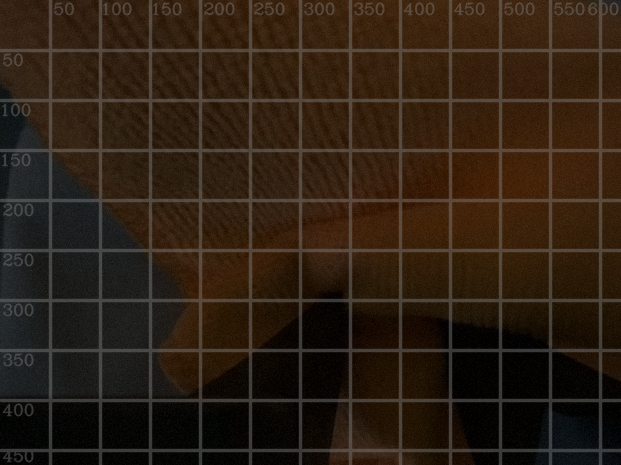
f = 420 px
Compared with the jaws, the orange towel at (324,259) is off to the left.
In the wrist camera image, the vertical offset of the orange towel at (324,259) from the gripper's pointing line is 2.0 cm up.
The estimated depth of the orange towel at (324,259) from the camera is 9.0 cm.
